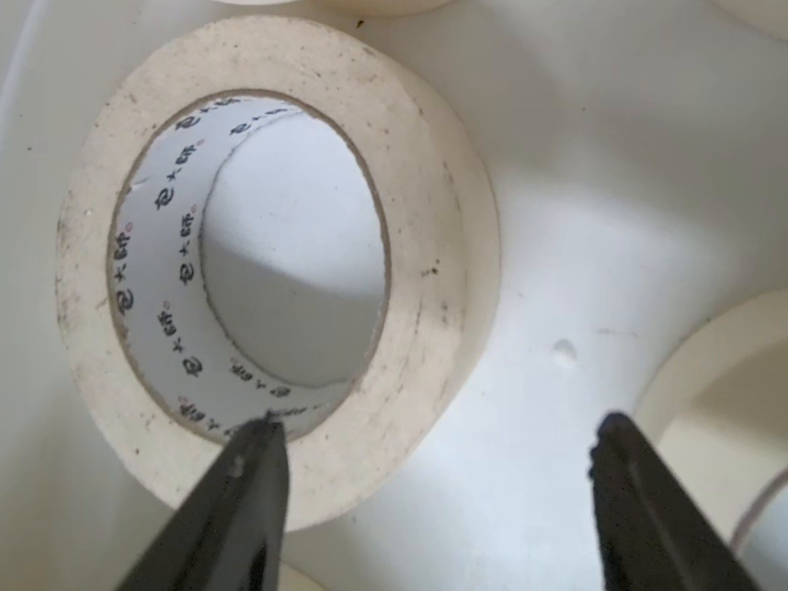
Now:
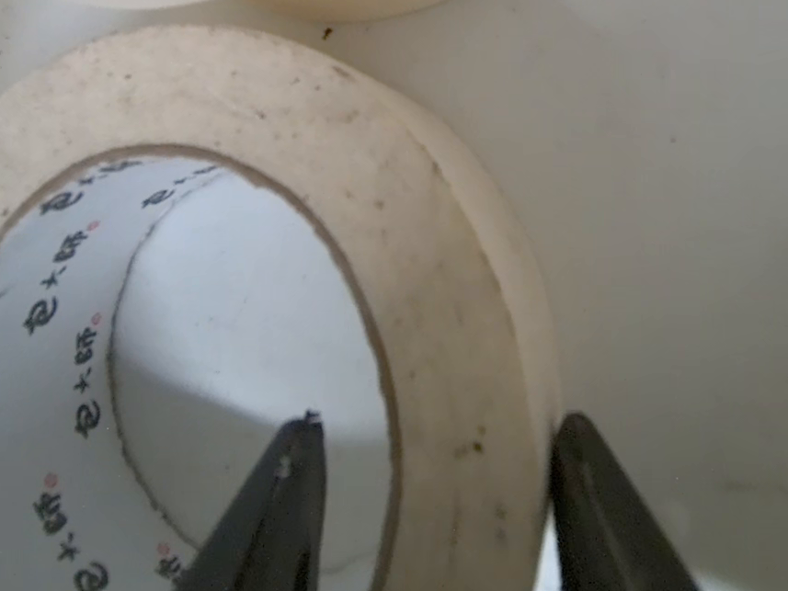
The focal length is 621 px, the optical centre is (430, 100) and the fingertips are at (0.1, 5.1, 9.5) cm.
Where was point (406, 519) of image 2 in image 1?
[391, 309]
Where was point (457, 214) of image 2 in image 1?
[431, 138]
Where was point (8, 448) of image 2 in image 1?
[144, 279]
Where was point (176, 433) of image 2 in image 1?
[242, 288]
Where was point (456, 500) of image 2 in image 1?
[420, 299]
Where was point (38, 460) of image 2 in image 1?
[160, 290]
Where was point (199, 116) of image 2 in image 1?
[279, 73]
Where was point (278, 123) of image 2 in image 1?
[328, 80]
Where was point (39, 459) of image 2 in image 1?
[160, 290]
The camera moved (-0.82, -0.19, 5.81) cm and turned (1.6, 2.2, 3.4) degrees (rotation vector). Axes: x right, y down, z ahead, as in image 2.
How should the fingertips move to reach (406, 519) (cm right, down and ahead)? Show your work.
Match in image 1: (391, 309)
Lens distortion: small
Without the rotation = (391, 309) rotated by (-1.6, -2.2, -3.4) degrees = (380, 332)
Shift in y = 332 - 519 = -187 px
Pixels from centre = 332 - 100 = 232 px
Depth = (focal length * move down - pixels from centre * move ahead) / shift = (621 * (-0.19) - 232 * 5.81) / (-187) = (-117.99 - 1347.92) / (-187) = -1465.91 / (-187) = 7.8 cm
Right of the camera: about -0.3 cm
Down from the camera: about 5.0 cm
From the fingertips = (right, down, depth) - fingertips = (-0.3, 5.0, 7.8) - (0.1, 5.1, 9.5) = (-0.4, -0.1, -1.7) cm
Between the fingers? yes
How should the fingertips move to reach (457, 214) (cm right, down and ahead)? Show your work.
Match in image 1: (431, 138)
Lens distortion: small
Without the rotation = (431, 138) rotated by (-1.6, -2.2, -3.4) degrees = (410, 156)
Shift in y = 156 - 214 = -58 px
Pixels from centre = 156 - 100 = 56 px
Depth = (focal length * move down - pixels from centre * move ahead) / shift = (621 * (-0.19) - 56 * 5.81) / (-58) = (-117.99 - 325.36) / (-58) = -443.35 / (-58) = 7.6 cm
Right of the camera = (x - centre x) * depth / focal length = (457 - 430) * 7.6 / 621 = 0.3 cm
Down from the camera = (y - centre y) * depth / focal length = (214 - 100) * 7.6 / 621 = 1.4 cm
From the fingertips = (right, down, depth) - fingertips = (0.3, 1.4, 7.6) - (0.1, 5.1, 9.5) = (0.2, -3.7, -1.9) cm
Between the fingers? no
